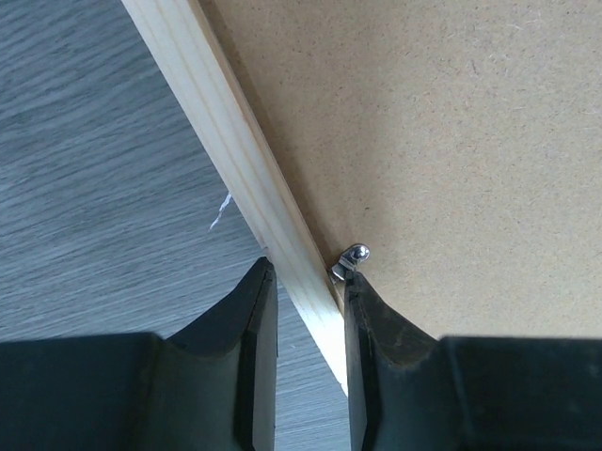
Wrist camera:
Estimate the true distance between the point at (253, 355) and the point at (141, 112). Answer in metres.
~0.09 metres

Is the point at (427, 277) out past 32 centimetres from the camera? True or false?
False

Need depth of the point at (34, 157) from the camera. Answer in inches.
It's 6 inches away.

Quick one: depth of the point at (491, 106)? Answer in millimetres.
About 121 millimetres from the camera.

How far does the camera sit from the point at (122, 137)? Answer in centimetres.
The camera is 13 centimetres from the point at (122, 137).

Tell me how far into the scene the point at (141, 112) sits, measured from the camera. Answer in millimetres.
Roughly 130 millimetres.

